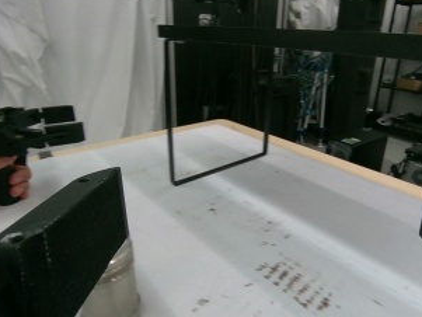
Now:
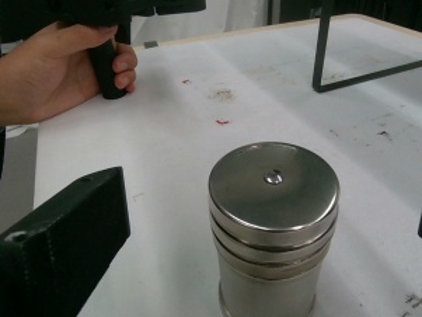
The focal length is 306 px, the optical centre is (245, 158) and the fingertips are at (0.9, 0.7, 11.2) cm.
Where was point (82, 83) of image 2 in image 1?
out of view
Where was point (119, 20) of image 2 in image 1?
[18, 153]
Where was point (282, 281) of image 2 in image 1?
[107, 283]
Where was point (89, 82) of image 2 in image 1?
out of view
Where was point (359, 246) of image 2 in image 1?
[178, 278]
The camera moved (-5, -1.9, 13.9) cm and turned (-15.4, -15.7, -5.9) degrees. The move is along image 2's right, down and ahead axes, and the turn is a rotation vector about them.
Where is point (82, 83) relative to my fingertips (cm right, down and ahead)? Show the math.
Match in image 1: out of view, so can't triangulate
Estimated depth ≈ 29.0 cm
Right of the camera ≈ -15.6 cm
Down from the camera ≈ -7.2 cm
Offset = (right, down, depth) - fingertips = (-15.6, -7.2, 29.0) - (0.9, 0.7, 11.2) = (-16.5, -7.9, 17.8) cm
Would closing now pinch that exact spot? no
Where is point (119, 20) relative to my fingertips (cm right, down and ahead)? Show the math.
Match in image 1: (18, 153)
Lens distortion: small
Corrected for the turn = (18, 153) rotated by (15.4, 15.7, 5.9) degrees = (127, 57)
Parallax in y = 57 - 20 = 37 px
Pixels from centre = 57 - 158 = -101 px
Depth = (focal length * move down - pixels from centre * move ahead) / parallax = (306 * (-1.9) - (-101) * 13.9) / 37 = (-581.4 - (-1403.9)) / 37 = 822.5 / 37 = 22.2 cm
Right of the camera = (x - centre x) * depth / focal length = (119 - 245) * 22.2 / 306 = -9.1 cm
Down from the camera = (y - centre y) * depth / focal length = (20 - 158) * 22.2 / 306 = -10.0 cm
Offset = (right, down, depth) - fingertips = (-9.1, -10.0, 22.2) - (0.9, 0.7, 11.2) = (-10.0, -10.7, 11.0) cm
Would closing now pinch that exact spot? no
